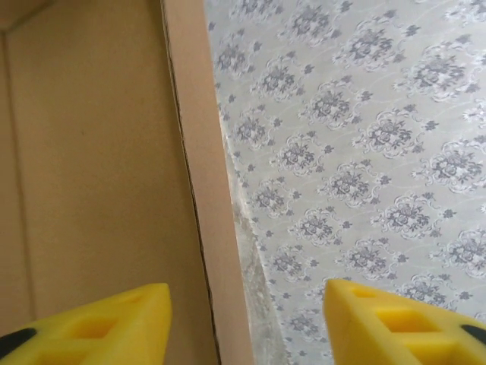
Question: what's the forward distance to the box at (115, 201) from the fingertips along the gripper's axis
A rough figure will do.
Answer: 9 centimeters

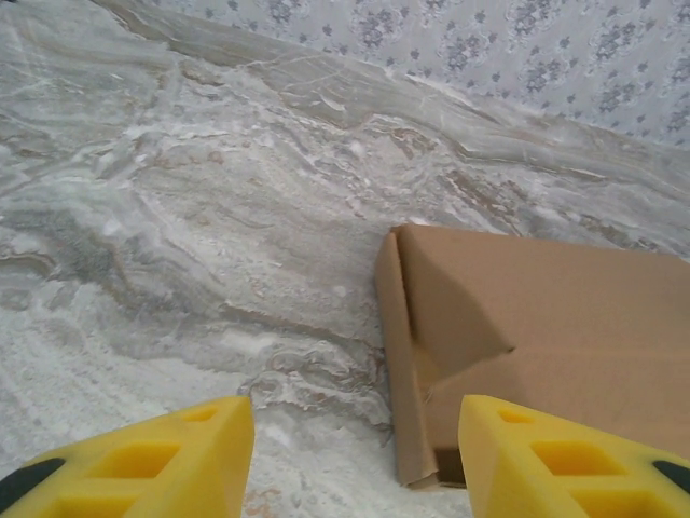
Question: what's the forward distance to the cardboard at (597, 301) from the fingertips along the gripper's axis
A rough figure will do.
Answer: 16 centimeters

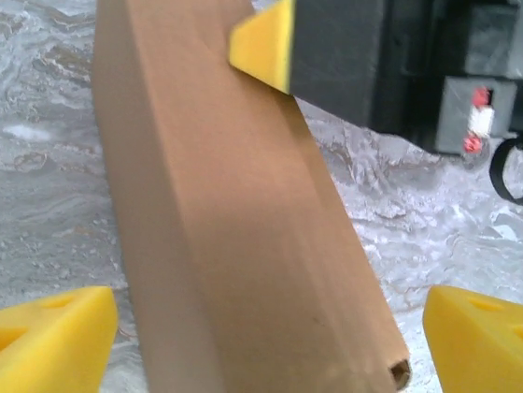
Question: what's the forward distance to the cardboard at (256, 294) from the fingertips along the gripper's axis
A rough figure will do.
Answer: 3 centimeters

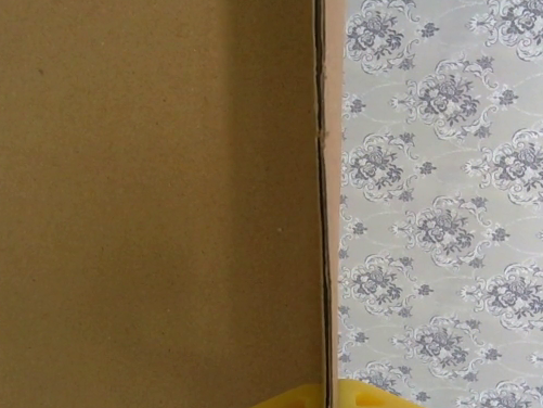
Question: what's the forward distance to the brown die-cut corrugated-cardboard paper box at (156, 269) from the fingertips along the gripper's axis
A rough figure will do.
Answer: 4 centimeters

